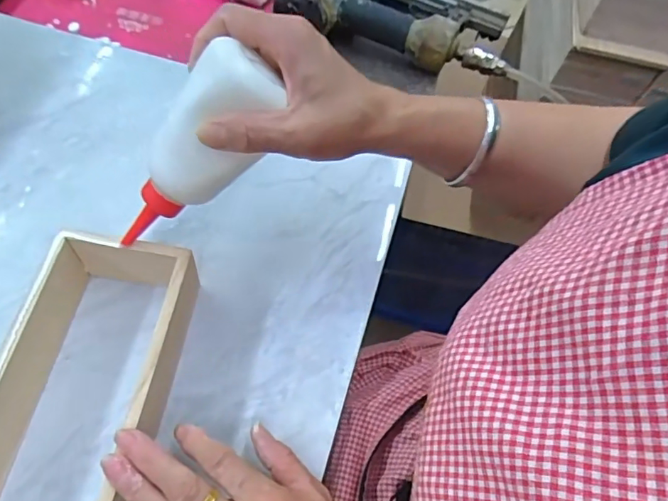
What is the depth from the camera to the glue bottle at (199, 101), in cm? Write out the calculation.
Edge pixels: (232, 38), (126, 246)
Physical span across the line of sight ~ 15.1 cm
Span in the image = sqrt((232 - 126)**2 + (246 - 38)**2) = 233 px
Focal length ~ 490 px
Distance from the camera = focal length * physical span / span in the image = 490 * 15.1 / 233 = 31.8 cm
